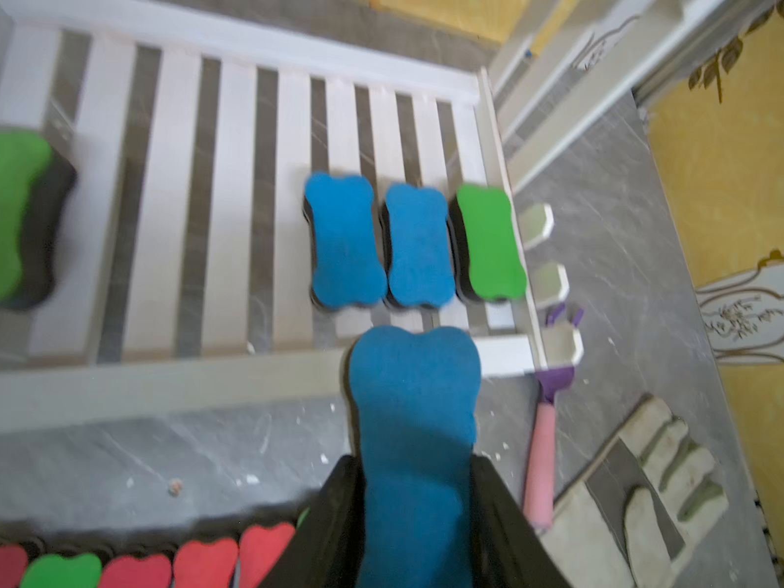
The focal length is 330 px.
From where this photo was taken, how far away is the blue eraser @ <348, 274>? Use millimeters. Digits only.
170
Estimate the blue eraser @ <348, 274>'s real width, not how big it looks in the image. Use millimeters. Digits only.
32
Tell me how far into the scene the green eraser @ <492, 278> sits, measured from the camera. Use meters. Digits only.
0.196
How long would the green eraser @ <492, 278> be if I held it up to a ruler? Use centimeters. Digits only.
7.1
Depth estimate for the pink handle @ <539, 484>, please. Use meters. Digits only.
0.312
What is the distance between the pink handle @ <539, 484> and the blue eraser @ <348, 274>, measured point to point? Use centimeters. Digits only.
27.7
